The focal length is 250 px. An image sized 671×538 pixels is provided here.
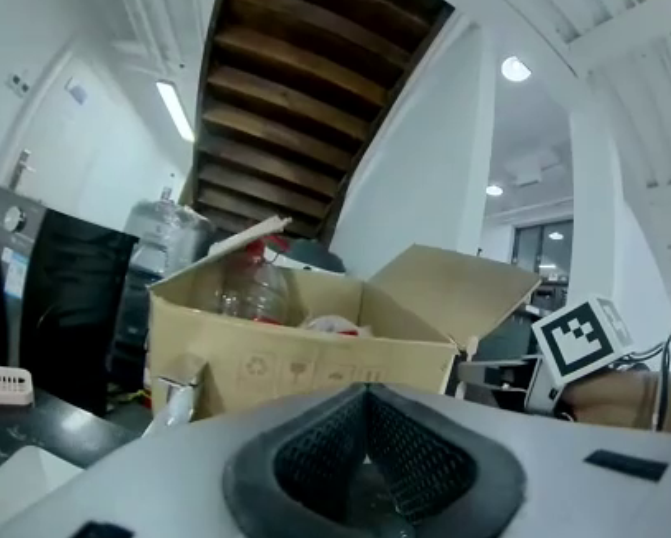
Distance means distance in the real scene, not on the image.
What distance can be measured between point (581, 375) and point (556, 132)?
622.1 cm

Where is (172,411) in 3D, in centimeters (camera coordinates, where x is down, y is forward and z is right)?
(18.3, 27.4, -21.4)

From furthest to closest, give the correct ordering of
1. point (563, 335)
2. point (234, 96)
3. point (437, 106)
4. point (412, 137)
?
1. point (234, 96)
2. point (412, 137)
3. point (437, 106)
4. point (563, 335)

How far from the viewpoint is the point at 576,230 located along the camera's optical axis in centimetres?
98.8

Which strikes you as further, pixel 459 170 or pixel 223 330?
pixel 459 170

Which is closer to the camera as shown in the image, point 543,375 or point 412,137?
point 543,375

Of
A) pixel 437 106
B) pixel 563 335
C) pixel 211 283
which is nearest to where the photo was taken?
pixel 563 335

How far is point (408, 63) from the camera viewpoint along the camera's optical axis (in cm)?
120.3

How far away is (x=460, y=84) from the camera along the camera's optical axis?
3.071 feet

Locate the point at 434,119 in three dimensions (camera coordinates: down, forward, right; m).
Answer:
(-0.788, 1.117, 0.505)

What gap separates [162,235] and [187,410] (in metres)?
1.317

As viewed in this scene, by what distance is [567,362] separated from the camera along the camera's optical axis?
0.507 ft

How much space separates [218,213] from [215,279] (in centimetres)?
177.9

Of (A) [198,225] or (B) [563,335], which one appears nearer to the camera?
(B) [563,335]

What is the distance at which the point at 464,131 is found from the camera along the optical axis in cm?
84.5

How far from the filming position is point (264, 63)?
1290mm

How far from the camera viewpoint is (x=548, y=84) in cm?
95.2

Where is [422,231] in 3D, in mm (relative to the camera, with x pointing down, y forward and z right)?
(-152, 965, 354)

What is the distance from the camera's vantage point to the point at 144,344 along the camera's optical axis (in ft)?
3.757

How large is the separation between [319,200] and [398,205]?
42.92 inches

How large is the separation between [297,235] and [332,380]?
213.3cm

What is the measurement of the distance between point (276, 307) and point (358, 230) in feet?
4.030

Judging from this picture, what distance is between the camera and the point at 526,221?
223.30 inches
